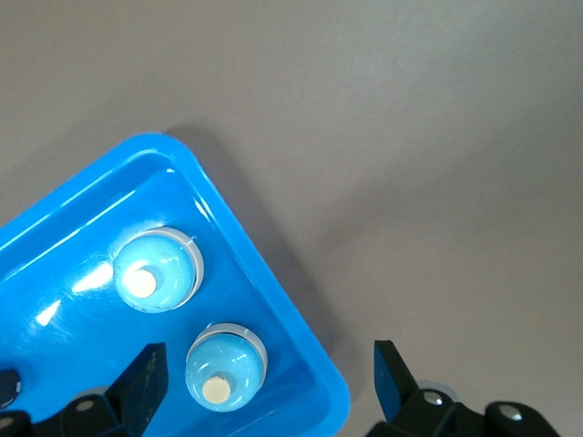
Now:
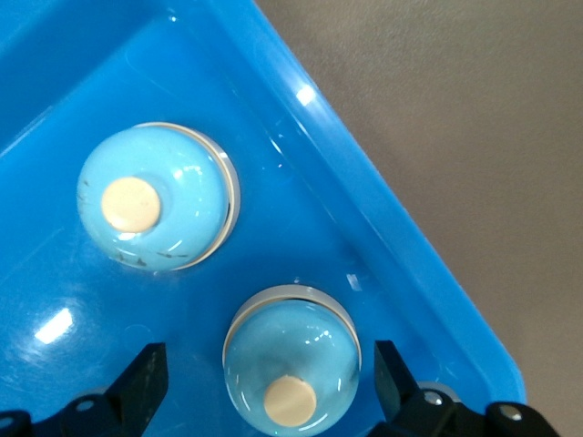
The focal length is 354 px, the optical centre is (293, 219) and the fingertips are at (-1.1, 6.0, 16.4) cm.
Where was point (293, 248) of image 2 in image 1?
[232, 302]
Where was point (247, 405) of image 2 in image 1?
[195, 391]
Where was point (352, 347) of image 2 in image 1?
[258, 364]
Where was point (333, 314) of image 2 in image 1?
[250, 344]
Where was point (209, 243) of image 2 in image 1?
[182, 299]
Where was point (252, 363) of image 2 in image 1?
[200, 368]
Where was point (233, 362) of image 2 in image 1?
[190, 366]
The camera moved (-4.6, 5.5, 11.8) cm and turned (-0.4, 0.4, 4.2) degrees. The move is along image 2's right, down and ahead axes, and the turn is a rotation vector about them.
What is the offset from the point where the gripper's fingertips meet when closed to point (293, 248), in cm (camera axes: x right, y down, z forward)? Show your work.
In image 1: (232, 302)
Lens distortion: small
Corrected for the turn = (232, 302) rotated by (0.4, -0.4, -4.2) degrees = (236, 304)
Parallax in x = 236 - 293 = -57 px
Pixels from centre = 236 - 293 = -57 px
Depth = (focal length * move right - pixels from centre * move ahead) / parallax = (354 * (-4.6) - (-57) * 11.8) / (-57) = (-1628.4 - (-672.6)) / (-57) = -955.8 / (-57) = 16.8 cm
Right of the camera = (x - centre x) * depth / focal length = (293 - 293) * 16.8 / 354 = 0.0 cm
Down from the camera = (y - centre y) * depth / focal length = (248 - 219) * 16.8 / 354 = 1.4 cm
Offset = (right, down, depth) - fingertips = (0.0, 1.4, 16.8) - (-1.1, 6.0, 16.4) = (1.1, -4.6, 0.4) cm
Would the fingertips close on that exact spot? no
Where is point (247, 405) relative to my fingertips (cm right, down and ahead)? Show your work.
In image 1: (195, 391)
Lens distortion: small
Corrected for the turn = (195, 391) rotated by (0.4, -0.4, -4.2) degrees = (205, 395)
Parallax in x = 205 - 247 = -42 px
Pixels from centre = 205 - 293 = -88 px
Depth = (focal length * move right - pixels from centre * move ahead) / parallax = (354 * (-4.6) - (-88) * 11.8) / (-42) = (-1628.4 - (-1038.4)) / (-42) = -590 / (-42) = 14.0 cm
Right of the camera = (x - centre x) * depth / focal length = (247 - 293) * 14.0 / 354 = -1.8 cm
Down from the camera = (y - centre y) * depth / focal length = (405 - 219) * 14.0 / 354 = 7.4 cm
Offset = (right, down, depth) - fingertips = (-1.8, 7.4, 14.0) - (-1.1, 6.0, 16.4) = (-0.7, 1.4, -2.4) cm
Would the fingertips close on that exact spot? maybe
